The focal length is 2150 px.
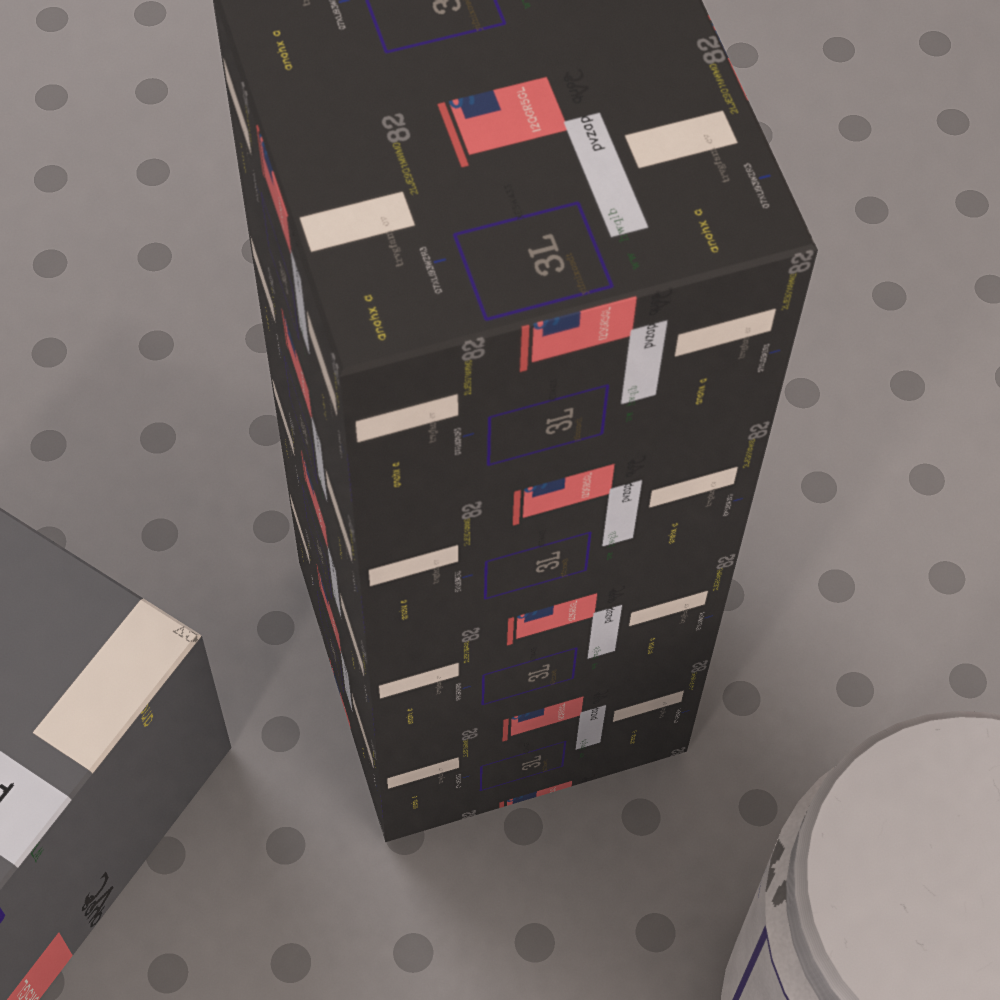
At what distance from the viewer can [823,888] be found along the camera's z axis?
379 mm

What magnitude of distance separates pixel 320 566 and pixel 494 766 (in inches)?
2.34

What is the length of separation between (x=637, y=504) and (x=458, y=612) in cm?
4.0

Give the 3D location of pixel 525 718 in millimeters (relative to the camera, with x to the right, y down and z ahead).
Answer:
(5, 45, 447)

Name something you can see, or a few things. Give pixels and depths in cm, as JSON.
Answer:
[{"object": "box", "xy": [512, 368], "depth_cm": 31.8}]

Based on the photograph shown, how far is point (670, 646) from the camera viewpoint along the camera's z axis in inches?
17.22

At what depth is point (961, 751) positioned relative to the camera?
391 mm

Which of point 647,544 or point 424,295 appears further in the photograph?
point 647,544

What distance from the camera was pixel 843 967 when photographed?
1.223 feet

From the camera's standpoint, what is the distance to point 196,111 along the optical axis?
58.4cm

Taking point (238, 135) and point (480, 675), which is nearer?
point (238, 135)

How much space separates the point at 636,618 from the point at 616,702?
0.139ft

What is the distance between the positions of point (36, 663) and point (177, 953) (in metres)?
0.081

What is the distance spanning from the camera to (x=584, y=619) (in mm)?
411

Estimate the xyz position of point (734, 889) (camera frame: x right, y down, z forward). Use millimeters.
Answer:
(53, 88, 485)

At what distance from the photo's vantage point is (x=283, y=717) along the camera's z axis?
1.650 feet

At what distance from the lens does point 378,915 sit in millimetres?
481
